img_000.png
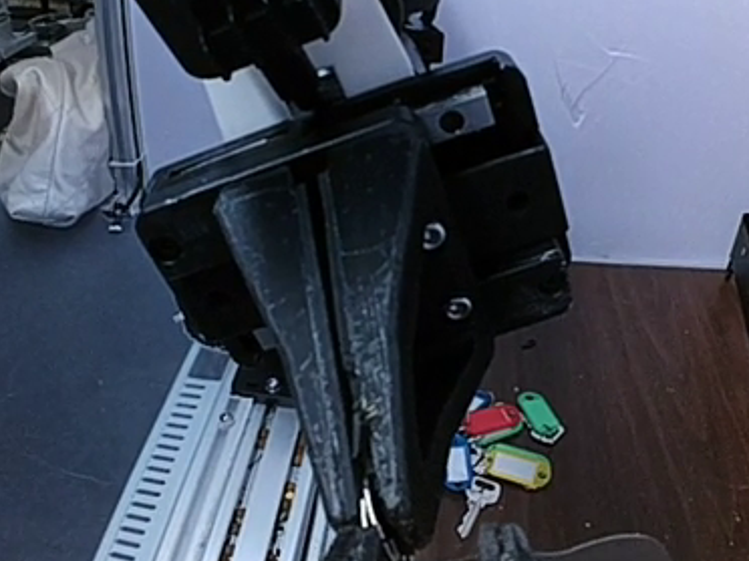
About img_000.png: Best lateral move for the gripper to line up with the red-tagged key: right.
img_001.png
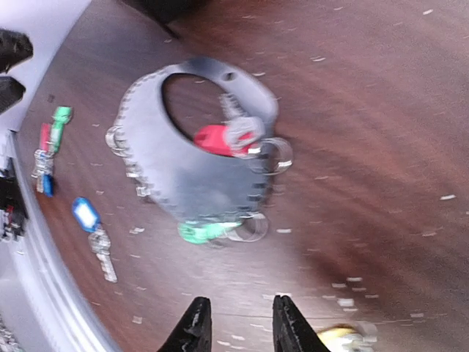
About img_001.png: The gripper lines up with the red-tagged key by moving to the left.
